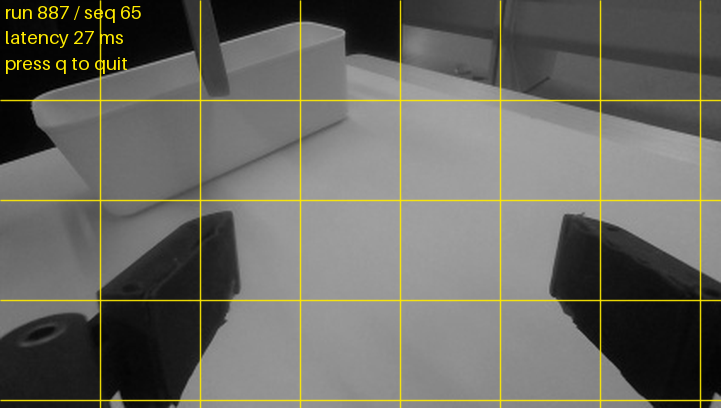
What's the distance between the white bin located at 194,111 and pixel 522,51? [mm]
Approx. 1838 mm.
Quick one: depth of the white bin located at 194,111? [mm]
Approx. 311 mm.
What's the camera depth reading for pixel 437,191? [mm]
Approx. 312 mm.
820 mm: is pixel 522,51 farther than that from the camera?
Yes.
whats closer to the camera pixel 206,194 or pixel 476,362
Pixel 476,362.
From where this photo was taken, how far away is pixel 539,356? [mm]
Approx. 196 mm.
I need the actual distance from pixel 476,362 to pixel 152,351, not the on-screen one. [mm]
Approx. 178 mm.
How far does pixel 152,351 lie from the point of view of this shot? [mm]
Approx. 59 mm.
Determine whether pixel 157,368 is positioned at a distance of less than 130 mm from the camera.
Yes.
